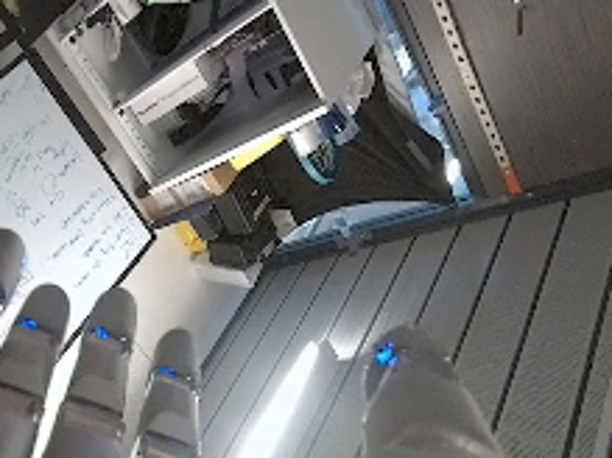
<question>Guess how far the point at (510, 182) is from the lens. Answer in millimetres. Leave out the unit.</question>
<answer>2715</answer>
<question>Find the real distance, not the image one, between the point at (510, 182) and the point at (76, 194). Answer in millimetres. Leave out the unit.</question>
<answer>1697</answer>
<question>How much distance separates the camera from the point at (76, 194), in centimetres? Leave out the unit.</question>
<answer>226.0</answer>
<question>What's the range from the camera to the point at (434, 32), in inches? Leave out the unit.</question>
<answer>99.3</answer>
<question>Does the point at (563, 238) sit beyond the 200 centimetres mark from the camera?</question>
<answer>Yes</answer>
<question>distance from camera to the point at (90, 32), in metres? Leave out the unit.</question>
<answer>2.503</answer>
